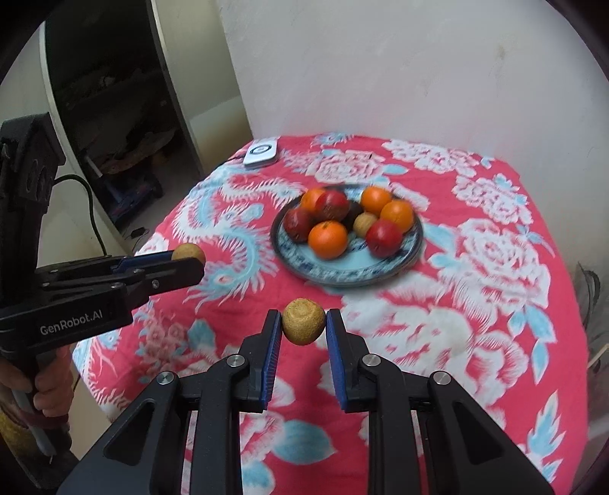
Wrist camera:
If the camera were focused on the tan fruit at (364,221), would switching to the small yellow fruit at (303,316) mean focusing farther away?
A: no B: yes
A
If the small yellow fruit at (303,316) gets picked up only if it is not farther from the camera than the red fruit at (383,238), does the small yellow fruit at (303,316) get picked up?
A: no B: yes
B
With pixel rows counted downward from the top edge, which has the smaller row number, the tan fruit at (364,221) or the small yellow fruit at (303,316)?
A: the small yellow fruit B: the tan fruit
B
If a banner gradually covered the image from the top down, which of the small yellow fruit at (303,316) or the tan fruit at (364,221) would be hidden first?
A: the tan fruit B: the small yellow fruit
A
